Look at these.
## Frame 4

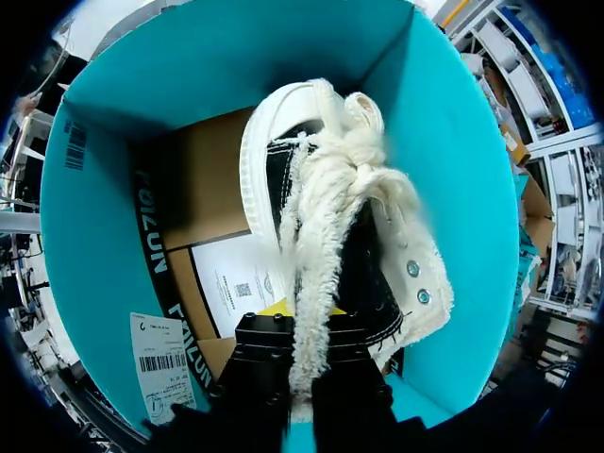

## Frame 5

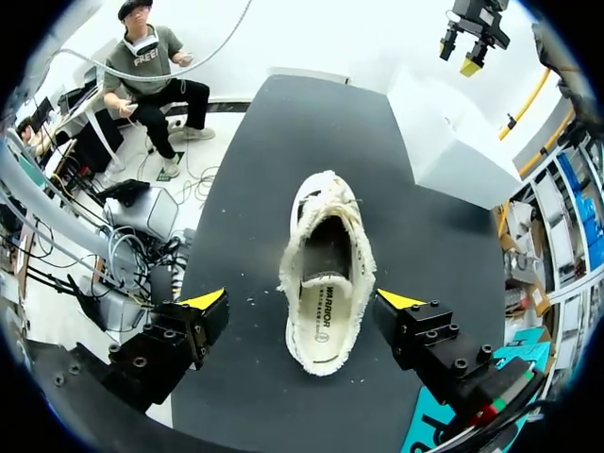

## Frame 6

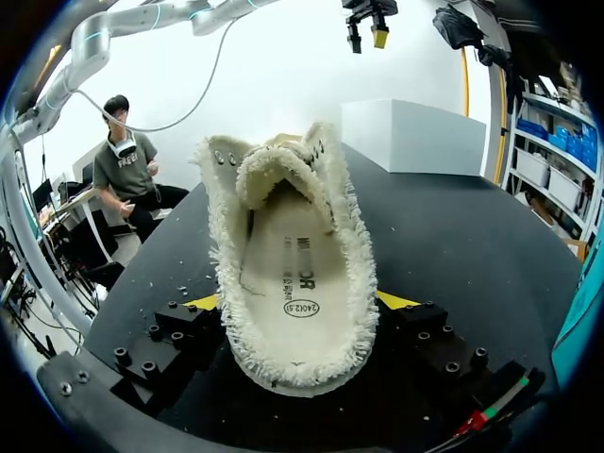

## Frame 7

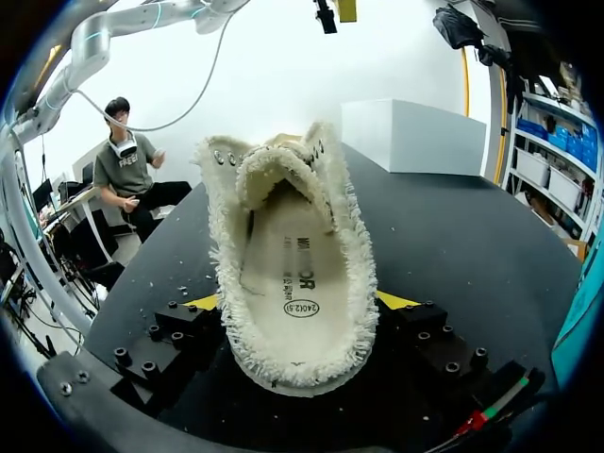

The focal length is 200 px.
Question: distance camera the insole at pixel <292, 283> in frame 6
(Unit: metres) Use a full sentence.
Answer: In camera coordinates, the insole at pixel <292, 283> in frame 6 has a depth of 0.107 metres.

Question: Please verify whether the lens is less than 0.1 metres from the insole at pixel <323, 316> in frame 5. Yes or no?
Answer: no

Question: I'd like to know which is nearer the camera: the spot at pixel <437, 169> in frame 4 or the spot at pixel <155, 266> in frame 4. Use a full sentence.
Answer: Weighing the spot at pixel <437, 169> in frame 4 against the spot at pixel <155, 266> in frame 4 for camera distance, the nearer is the spot at pixel <437, 169> in frame 4.

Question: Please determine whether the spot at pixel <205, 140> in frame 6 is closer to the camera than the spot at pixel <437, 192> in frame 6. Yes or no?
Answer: yes

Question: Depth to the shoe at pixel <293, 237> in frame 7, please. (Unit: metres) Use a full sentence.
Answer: The camera sees the shoe at pixel <293, 237> in frame 7 at a depth of 0.138 metres.

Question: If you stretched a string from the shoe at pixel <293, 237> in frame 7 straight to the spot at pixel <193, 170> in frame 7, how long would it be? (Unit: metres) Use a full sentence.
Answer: Measured point to point, the shoe at pixel <293, 237> in frame 7 and the spot at pixel <193, 170> in frame 7 are 1.720 metres apart.

